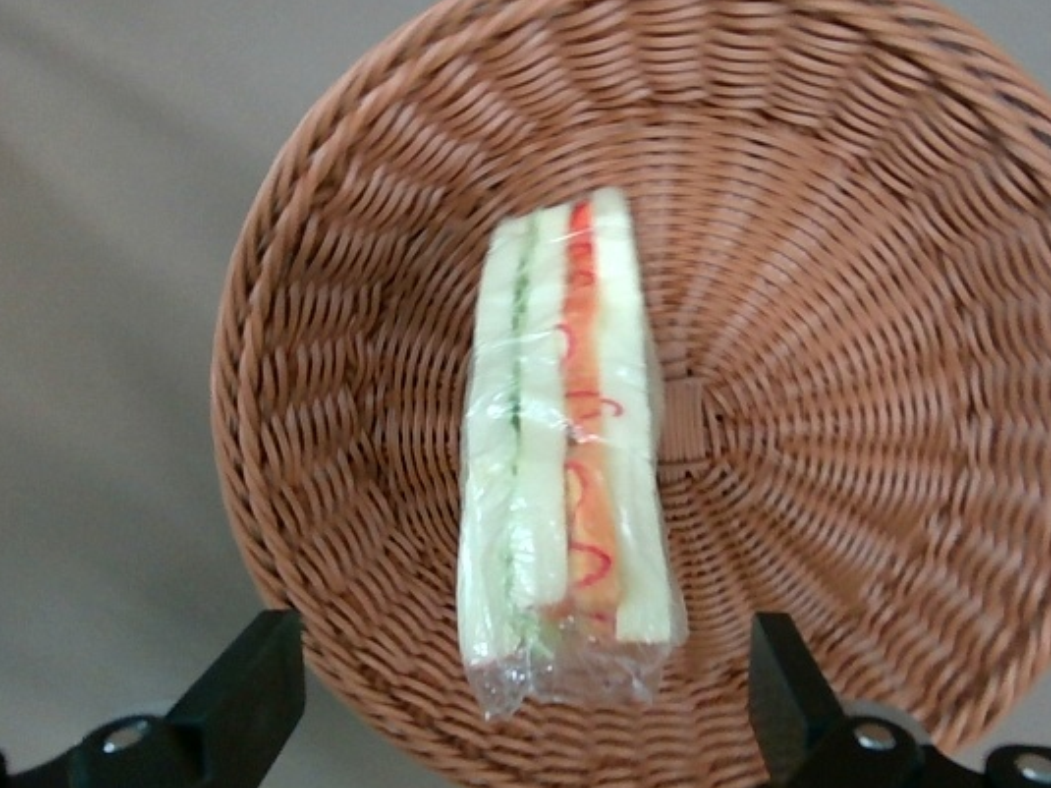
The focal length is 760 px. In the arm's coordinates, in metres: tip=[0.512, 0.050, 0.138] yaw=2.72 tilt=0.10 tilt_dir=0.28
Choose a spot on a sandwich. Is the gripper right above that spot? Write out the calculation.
Sandwich: pixel (560, 439)
Going straight down, the gripper lands at: (536, 608)
Offset right in the image ≈ 0.003 m
Offset up in the image ≈ 0.029 m
Image right, in the arm's axes = (cos(yaw), sin(yaw)) = (cos(2.72), sin(2.72)) = (-0.912, 0.409)
Image up, in the arm's axes = (-sin(yaw), cos(yaw)) = (-0.409, -0.912)
Move = offset right * image right + offset up * image up = 0.003 * (-0.912, 0.409) + 0.029 * (-0.409, -0.912) = (-0.015, -0.025) m
Target = tip + move = (0.512, 0.050) + (-0.015, -0.025) = (0.497, 0.025) m
Distance to move = sqrt((-0.015)^2 + (-0.025)^2) = 0.029 m
Lined up (within 0.02 m)? 0.029 >= 0.02, so no
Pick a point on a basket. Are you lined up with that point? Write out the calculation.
Basket: pixel (900, 289)
Going straight down, the gripper lands at: (536, 608)
Offset right in the image ≈ 0.114 m
Offset up in the image ≈ 0.057 m
Image right, in the arm's axes = (cos(yaw), sin(yaw)) = (cos(2.72), sin(2.72)) = (-0.912, 0.409)
Image up, in the arm's axes = (-sin(yaw), cos(yaw)) = (-0.409, -0.912)
Move = offset right * image right + offset up * image up = 0.114 * (-0.912, 0.409) + 0.057 * (-0.409, -0.912) = (-0.127, -0.005) m
Target = tip + move = (0.512, 0.050) + (-0.127, -0.005) = (0.385, 0.045) m
Distance to move = sqrt((-0.127)^2 + (-0.005)^2) = 0.127 m
Lined up (within 0.02 m)? 0.127 >= 0.02, so no
